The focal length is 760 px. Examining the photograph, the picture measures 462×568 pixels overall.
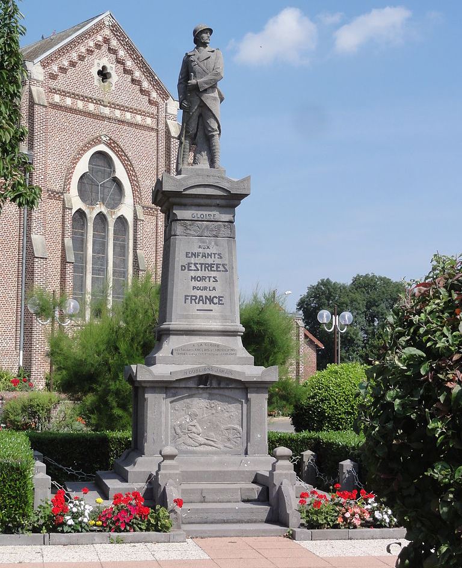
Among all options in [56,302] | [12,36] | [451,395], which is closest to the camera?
[451,395]

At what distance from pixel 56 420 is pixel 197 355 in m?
10.9

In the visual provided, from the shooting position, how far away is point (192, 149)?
12656mm

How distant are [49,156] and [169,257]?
1888 centimetres

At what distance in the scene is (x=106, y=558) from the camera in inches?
307

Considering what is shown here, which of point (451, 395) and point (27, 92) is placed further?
point (27, 92)

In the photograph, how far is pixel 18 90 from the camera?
509 inches

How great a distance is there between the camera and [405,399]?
4.33 meters

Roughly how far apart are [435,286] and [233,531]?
17.8 feet

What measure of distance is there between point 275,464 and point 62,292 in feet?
62.4

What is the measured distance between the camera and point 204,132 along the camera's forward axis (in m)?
12.2

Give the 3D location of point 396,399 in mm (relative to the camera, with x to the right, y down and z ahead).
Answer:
(944, 660, 4344)

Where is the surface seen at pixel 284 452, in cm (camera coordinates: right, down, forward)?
(70, 220, 995)

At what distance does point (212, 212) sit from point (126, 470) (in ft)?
13.0

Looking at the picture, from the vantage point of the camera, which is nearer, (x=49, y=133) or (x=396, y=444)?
(x=396, y=444)

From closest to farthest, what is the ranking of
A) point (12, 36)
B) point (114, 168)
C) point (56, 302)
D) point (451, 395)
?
point (451, 395), point (12, 36), point (56, 302), point (114, 168)

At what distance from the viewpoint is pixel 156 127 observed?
32156 millimetres

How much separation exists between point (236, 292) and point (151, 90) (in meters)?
22.5

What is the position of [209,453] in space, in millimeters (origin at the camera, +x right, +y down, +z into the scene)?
(-307, 2365, 10648)

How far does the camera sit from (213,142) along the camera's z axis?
12.1 metres

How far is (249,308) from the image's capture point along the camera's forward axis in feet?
68.1

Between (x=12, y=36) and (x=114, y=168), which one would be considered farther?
(x=114, y=168)

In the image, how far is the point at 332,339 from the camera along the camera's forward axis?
210 feet
